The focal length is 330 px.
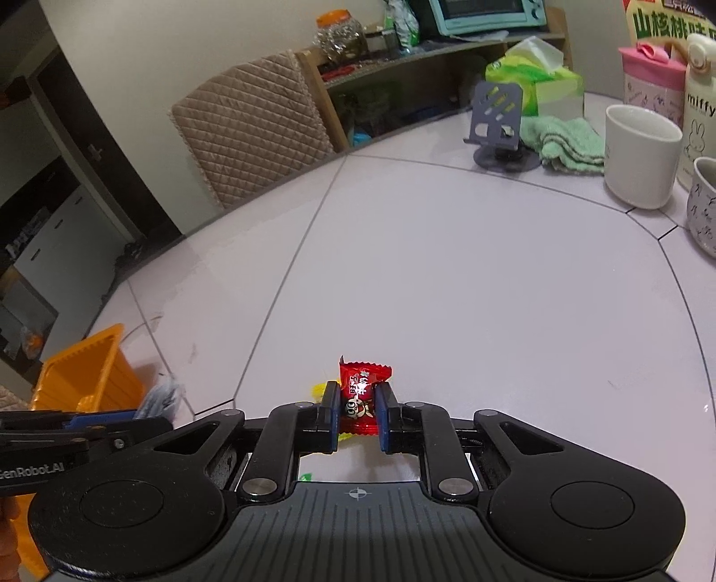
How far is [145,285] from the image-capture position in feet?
1.465

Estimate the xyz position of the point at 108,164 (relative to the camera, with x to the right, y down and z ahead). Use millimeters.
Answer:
(-2192, -1277, 2116)

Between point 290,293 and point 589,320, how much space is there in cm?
25.7

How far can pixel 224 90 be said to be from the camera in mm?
793

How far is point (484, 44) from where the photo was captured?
0.710 m

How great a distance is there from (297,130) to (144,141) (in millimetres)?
640

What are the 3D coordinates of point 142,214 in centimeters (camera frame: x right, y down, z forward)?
(-199.8, -88.5, 254.9)

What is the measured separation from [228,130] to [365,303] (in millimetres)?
910

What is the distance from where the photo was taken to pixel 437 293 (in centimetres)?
25.6

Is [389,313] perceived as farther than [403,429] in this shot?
Yes

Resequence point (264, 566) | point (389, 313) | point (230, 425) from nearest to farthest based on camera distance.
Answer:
point (264, 566) < point (230, 425) < point (389, 313)

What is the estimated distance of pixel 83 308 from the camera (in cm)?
179.3

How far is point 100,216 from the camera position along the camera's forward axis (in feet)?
7.245

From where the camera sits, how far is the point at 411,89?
3.604 feet

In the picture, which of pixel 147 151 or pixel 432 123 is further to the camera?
pixel 147 151

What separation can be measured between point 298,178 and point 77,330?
87.30 inches

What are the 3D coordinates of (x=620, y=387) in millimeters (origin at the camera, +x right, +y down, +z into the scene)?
(166, 49, 159)

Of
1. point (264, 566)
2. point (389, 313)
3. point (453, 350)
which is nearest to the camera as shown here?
point (264, 566)

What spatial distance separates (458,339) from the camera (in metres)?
0.225

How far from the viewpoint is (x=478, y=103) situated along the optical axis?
0.303m

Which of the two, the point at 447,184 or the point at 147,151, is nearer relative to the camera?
the point at 447,184

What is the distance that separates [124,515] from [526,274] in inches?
10.67

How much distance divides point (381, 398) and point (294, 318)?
184 millimetres
